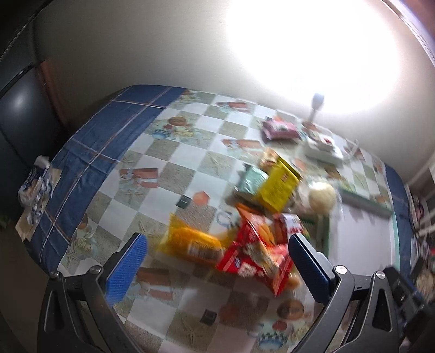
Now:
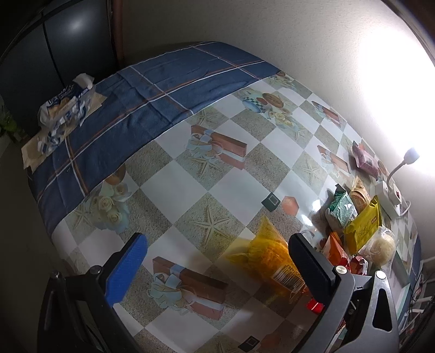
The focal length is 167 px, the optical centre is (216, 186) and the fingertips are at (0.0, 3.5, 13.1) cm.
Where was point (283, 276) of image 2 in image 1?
[196, 250]
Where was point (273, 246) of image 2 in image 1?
[179, 231]
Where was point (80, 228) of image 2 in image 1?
[71, 264]
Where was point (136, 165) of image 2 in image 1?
[92, 211]
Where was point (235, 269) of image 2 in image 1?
[169, 257]
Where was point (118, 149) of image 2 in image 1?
[79, 204]
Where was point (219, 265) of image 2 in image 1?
[158, 257]
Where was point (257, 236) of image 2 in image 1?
[169, 228]
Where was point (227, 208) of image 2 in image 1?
[152, 218]
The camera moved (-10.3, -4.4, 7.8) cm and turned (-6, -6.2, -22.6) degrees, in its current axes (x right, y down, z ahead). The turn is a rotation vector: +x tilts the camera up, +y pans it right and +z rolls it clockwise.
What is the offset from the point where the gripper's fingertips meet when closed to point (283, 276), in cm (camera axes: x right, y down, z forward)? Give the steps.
In image 1: (196, 250)
Lens distortion: too large to triangulate
Depth by eye ~ 15.1 cm
Right of the camera ~ 7.2 cm
Down from the camera ~ 9.6 cm
From the fingertips = (right, down, depth) - fingertips = (7.2, 9.6, 15.1) - (0.0, 3.5, 13.1) = (7.2, 6.1, 2.0) cm
Between the fingers? no
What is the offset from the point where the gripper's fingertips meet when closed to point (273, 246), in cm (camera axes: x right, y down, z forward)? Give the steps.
In image 1: (179, 231)
Lens distortion: too large to triangulate
Depth by eye ~ 15.8 cm
Right of the camera ~ 5.9 cm
Down from the camera ~ 6.2 cm
From the fingertips = (right, down, depth) - fingertips = (5.9, 6.2, 15.8) - (0.0, 3.5, 13.1) = (5.9, 2.7, 2.7) cm
Between the fingers? no
